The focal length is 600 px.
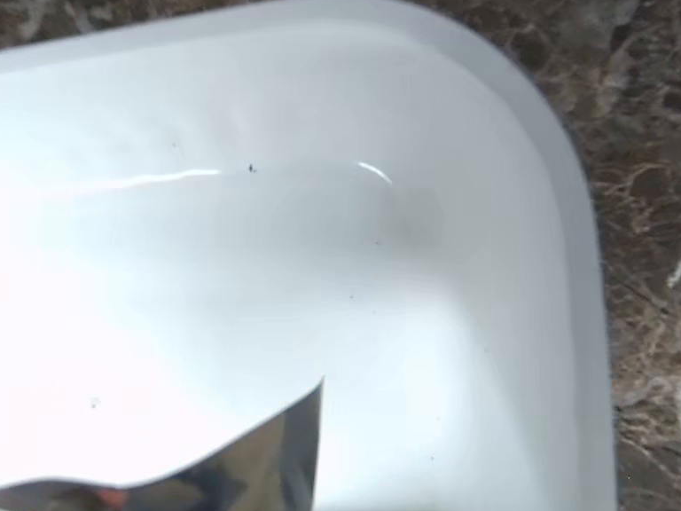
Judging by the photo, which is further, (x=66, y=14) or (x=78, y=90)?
(x=66, y=14)

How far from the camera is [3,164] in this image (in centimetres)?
15.2

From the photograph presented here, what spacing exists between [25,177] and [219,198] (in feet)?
0.191

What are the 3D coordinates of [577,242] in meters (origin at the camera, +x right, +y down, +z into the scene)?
(0.039, -0.001, 0.118)

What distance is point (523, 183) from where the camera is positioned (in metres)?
0.123

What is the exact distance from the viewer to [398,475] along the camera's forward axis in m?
0.174

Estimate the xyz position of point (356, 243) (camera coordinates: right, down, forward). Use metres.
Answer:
(0.003, -0.003, 0.178)

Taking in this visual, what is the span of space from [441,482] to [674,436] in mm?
64

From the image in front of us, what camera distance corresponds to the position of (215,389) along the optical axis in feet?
0.569

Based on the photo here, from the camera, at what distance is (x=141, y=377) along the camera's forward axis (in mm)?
173

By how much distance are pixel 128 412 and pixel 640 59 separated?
0.559ft

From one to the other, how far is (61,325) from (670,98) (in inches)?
7.15

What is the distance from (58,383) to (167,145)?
0.261 feet

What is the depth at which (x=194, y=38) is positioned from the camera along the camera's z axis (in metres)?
0.116

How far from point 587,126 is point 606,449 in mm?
95

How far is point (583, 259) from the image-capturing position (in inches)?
4.65

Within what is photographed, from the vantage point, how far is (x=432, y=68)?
11.9cm

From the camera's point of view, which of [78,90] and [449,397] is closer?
[78,90]

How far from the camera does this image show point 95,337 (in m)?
0.173

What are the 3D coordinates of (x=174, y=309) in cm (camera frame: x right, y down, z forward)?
(-5.1, 1.5, 17.4)
